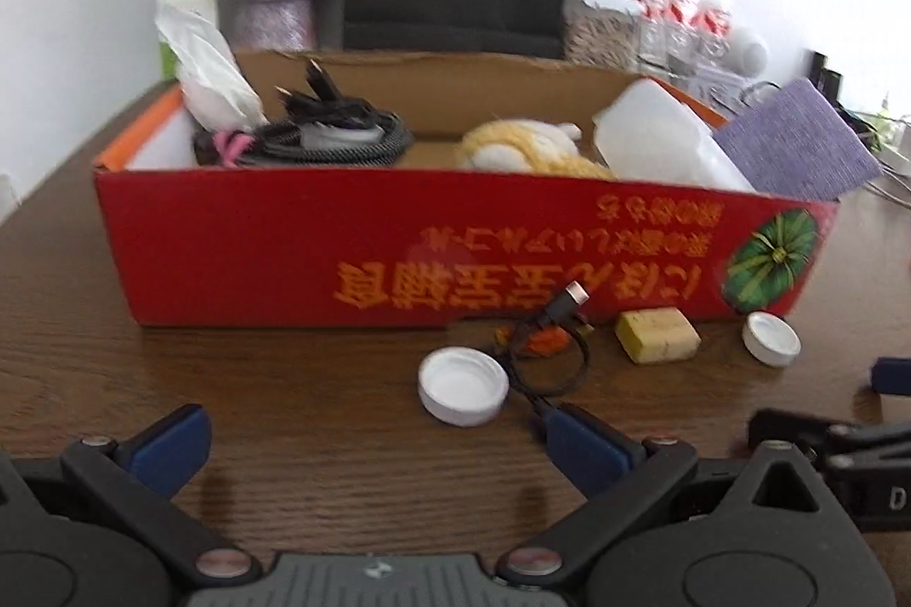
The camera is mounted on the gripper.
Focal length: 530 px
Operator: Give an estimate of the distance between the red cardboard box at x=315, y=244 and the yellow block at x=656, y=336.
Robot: About 0.141 m
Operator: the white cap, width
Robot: About 0.031 m
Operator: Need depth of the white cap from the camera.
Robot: About 0.176 m
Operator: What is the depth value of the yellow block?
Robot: About 0.195 m
